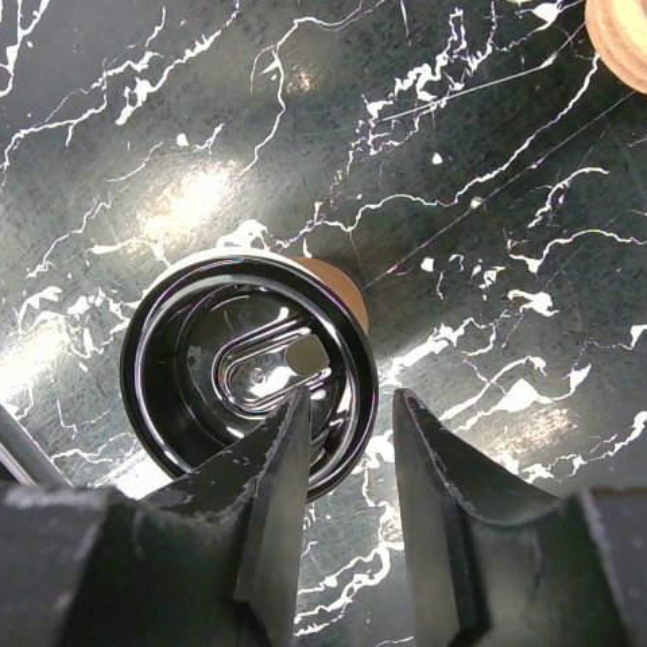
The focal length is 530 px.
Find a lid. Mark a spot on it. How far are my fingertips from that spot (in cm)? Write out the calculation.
Where the fingertips would meet: pixel (350, 398), depth ~ 14.9 cm
Lid: pixel (285, 343), depth ~ 17.9 cm
Ahead = object depth - fingertip depth = 17.9 - 14.9 = 3.0 cm
Right of the fingertips ~ -2.3 cm
Down from the fingertips ~ -1.5 cm
Total distance = sqrt(ahead**2 + right**2 + down**2) = sqrt(3.0**2 + (-2.3)**2 + (-1.5)**2) = 4.1 cm
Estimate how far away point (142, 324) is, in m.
0.18
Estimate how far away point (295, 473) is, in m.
0.11
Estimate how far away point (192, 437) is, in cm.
19.3
